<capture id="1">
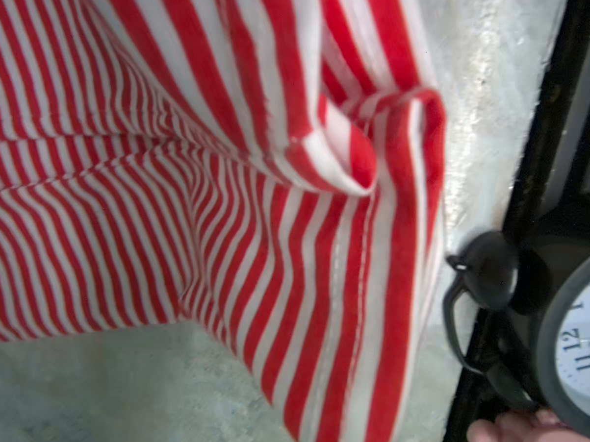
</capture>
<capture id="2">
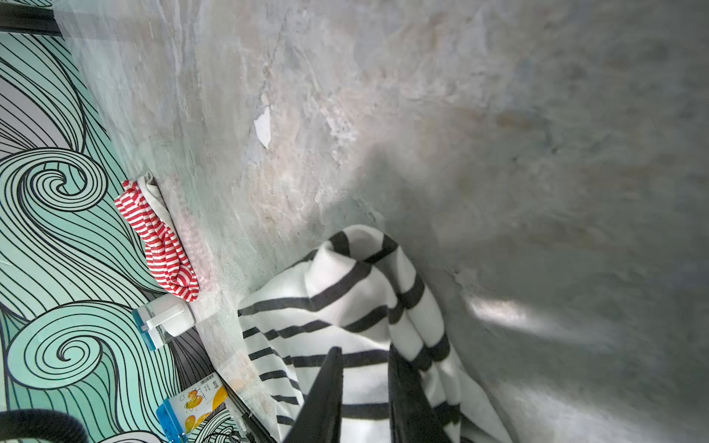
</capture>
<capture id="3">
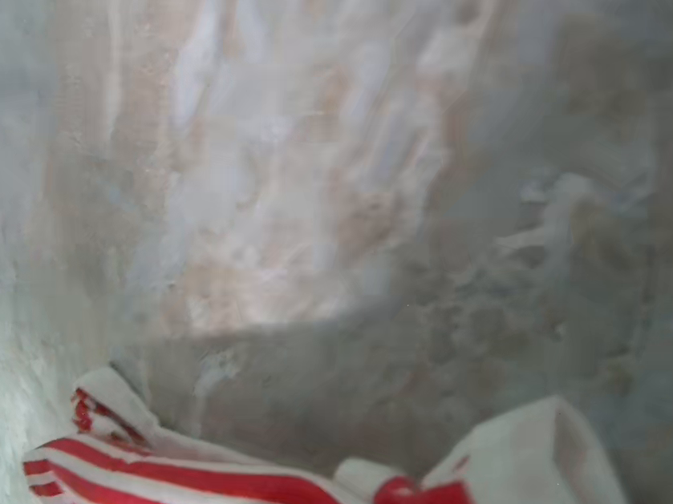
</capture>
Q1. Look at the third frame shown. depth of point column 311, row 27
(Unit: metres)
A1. 0.107 m

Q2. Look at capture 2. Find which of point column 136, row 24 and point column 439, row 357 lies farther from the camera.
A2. Point column 136, row 24

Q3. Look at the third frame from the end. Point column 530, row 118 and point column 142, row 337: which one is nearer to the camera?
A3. Point column 530, row 118

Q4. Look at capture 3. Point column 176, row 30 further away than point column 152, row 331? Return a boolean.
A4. False

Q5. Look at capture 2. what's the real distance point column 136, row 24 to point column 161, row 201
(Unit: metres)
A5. 0.216 m

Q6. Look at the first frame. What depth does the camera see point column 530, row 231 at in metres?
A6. 0.149 m

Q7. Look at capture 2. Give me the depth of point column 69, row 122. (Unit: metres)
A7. 0.479 m

